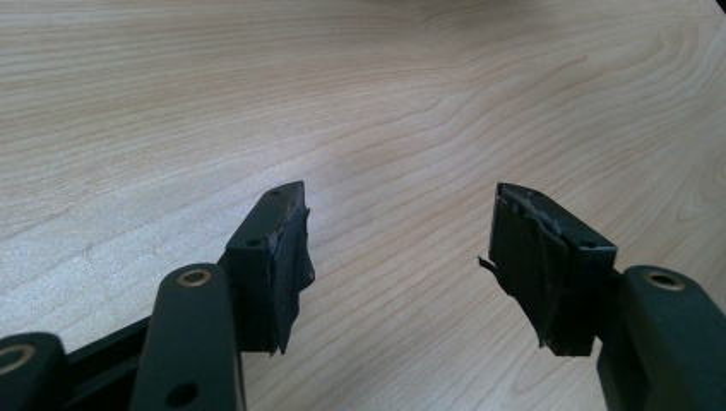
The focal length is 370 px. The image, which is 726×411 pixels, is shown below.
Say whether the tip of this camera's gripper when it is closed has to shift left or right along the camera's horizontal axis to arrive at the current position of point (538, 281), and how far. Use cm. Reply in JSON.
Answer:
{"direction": "right", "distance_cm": 2.8}

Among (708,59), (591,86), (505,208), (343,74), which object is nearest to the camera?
(505,208)

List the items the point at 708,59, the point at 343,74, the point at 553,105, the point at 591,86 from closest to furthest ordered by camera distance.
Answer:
the point at 343,74
the point at 553,105
the point at 591,86
the point at 708,59

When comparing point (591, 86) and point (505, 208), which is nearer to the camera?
point (505, 208)

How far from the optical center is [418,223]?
6.34 inches

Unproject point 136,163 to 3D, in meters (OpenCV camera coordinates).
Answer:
(-0.076, -0.014, 0.124)

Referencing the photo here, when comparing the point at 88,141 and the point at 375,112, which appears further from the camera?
the point at 375,112

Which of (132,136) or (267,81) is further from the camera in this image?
(267,81)

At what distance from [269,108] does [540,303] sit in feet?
0.396

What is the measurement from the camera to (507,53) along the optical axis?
0.759 feet

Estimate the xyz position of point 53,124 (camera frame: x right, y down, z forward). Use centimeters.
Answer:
(-9.9, -2.6, 11.8)

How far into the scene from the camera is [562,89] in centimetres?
24.2

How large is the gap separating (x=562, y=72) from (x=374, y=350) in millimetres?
225

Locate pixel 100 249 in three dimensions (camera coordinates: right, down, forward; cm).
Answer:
(-7.9, 1.3, 11.1)

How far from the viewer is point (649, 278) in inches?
2.61

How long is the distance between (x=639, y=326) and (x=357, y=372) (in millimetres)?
93

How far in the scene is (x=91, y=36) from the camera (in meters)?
0.132

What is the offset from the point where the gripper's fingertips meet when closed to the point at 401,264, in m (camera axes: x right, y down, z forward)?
(0.006, 0.022, 0.039)

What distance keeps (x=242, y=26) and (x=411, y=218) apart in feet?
0.361

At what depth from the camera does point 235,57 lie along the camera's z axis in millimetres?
153

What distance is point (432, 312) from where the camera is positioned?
0.489ft

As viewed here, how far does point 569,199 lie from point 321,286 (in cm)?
15.3

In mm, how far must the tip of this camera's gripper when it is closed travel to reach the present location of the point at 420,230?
51

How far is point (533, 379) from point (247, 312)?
138 millimetres

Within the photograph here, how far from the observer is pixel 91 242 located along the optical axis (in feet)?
0.364

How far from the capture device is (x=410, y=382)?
0.136m

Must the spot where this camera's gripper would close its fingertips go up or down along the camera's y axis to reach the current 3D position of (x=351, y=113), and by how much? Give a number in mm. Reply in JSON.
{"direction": "up", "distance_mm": 43}
